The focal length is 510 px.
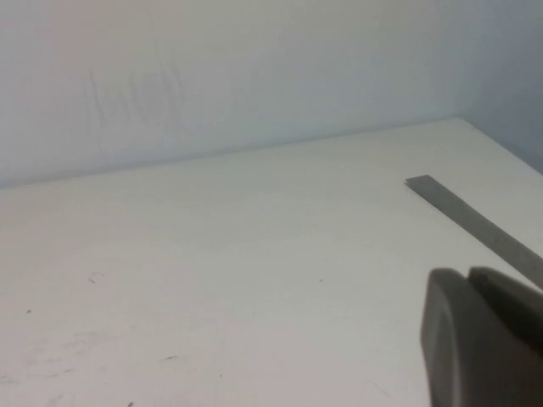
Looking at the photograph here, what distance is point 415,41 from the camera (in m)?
0.672

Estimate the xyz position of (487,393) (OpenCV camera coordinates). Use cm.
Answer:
(2.9, 2.3, 6.8)

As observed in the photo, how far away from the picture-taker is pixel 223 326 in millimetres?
412

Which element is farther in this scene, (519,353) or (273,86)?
(273,86)

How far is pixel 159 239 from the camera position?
0.544 metres

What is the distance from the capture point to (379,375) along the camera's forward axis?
352 millimetres

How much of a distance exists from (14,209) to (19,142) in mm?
84

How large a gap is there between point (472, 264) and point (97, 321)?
1.059ft

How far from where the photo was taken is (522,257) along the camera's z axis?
0.449 meters

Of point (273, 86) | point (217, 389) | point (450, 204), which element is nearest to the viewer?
point (217, 389)

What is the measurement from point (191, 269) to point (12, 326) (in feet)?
0.518

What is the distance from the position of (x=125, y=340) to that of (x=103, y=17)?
0.368 m

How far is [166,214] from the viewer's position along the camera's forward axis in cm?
59.1

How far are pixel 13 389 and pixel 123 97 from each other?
37.0 cm

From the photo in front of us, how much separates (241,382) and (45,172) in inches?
17.23

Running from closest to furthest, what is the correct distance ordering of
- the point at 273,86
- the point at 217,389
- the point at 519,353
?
1. the point at 519,353
2. the point at 217,389
3. the point at 273,86

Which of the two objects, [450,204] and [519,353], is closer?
[519,353]

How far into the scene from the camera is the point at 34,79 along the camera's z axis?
59.3cm

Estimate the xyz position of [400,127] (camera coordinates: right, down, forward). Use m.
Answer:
(0.191, -0.127, 0.753)

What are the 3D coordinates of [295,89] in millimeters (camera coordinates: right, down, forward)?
(34, -164, 675)

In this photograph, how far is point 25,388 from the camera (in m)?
0.377

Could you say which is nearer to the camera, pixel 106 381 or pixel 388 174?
pixel 106 381

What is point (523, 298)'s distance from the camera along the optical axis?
0.326ft
